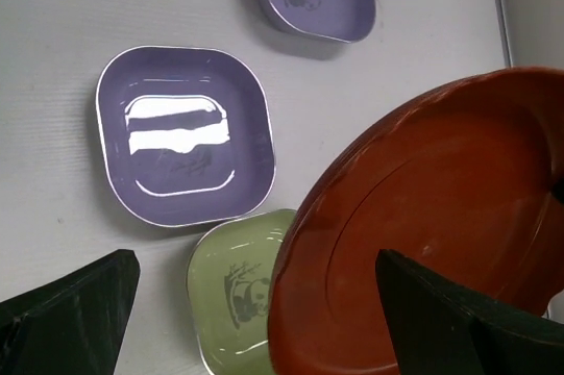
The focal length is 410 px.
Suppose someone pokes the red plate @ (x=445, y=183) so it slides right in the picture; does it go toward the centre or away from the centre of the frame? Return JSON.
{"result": "away from the centre"}
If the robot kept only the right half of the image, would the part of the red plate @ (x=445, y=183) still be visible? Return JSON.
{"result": "yes"}
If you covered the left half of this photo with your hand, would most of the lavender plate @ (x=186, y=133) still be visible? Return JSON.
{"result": "no"}
